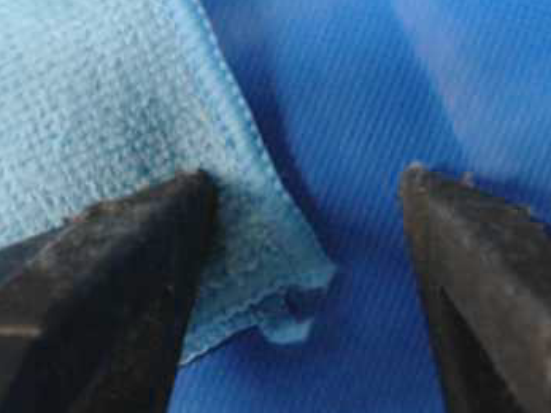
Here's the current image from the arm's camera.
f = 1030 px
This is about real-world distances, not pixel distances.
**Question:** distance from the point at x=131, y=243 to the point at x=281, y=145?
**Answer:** Approximately 47 millimeters.

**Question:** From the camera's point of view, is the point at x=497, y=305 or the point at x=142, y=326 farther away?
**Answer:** The point at x=142, y=326.

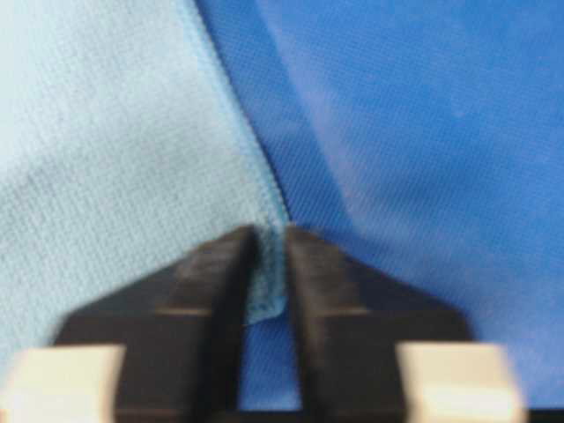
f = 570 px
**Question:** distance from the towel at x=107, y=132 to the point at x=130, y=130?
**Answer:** Approximately 6 millimeters.

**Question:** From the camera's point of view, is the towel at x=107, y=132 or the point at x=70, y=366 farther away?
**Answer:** The towel at x=107, y=132.

